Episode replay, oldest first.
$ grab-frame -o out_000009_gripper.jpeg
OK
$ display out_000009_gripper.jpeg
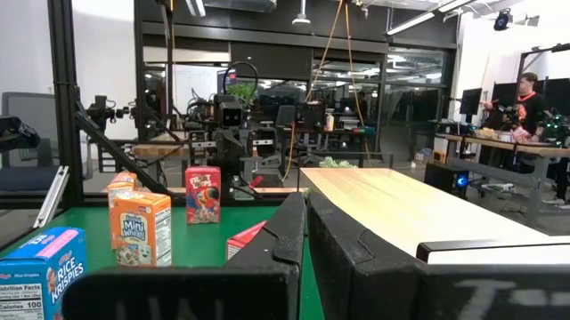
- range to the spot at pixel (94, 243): 537 mm
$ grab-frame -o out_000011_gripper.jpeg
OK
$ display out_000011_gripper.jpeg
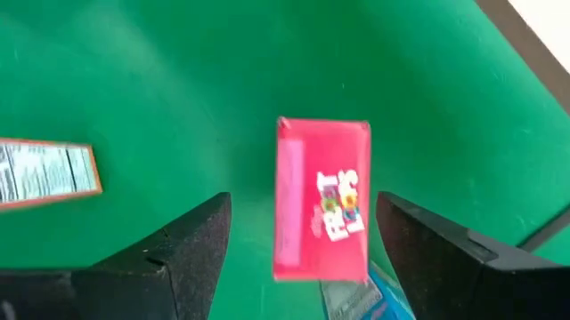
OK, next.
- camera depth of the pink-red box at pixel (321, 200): 125 mm
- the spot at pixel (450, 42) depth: 247 mm
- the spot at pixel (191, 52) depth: 254 mm
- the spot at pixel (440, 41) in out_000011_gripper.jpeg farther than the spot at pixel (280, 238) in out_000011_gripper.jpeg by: 122 mm
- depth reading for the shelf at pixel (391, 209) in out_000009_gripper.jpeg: 346 mm
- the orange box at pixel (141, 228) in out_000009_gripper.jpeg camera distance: 424 mm
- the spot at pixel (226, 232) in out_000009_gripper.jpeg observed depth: 601 mm
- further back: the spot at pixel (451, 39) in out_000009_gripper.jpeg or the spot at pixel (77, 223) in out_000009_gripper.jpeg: The spot at pixel (451, 39) in out_000009_gripper.jpeg
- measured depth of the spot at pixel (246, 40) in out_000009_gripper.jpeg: 4532 mm
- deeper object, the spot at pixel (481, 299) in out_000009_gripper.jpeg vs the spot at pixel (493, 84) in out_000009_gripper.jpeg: The spot at pixel (493, 84) in out_000009_gripper.jpeg
